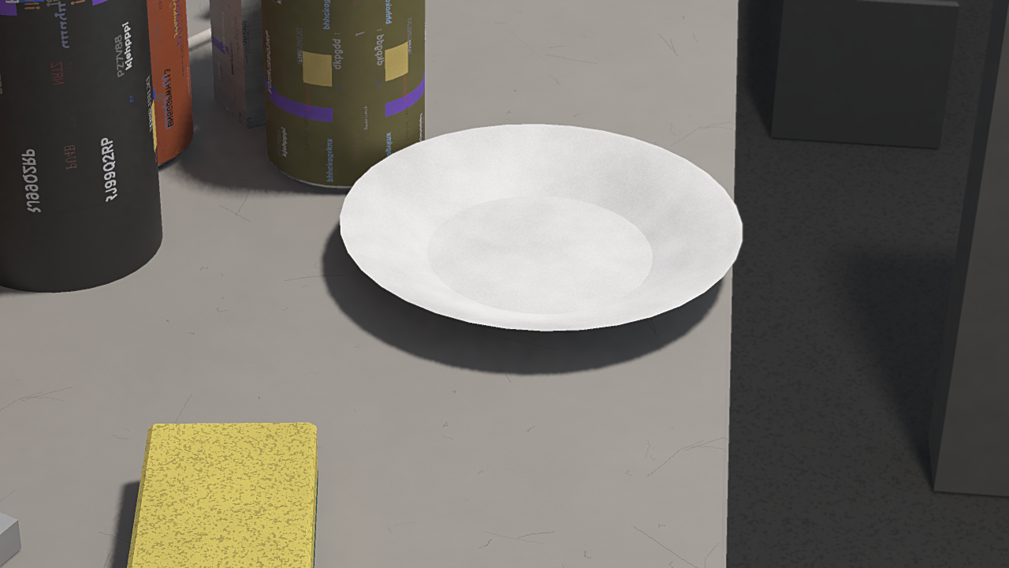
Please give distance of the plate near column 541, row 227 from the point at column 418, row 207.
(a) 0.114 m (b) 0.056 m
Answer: b
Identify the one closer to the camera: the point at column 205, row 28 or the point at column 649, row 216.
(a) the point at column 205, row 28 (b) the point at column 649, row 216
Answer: b
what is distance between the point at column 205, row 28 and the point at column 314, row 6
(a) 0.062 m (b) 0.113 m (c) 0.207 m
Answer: c
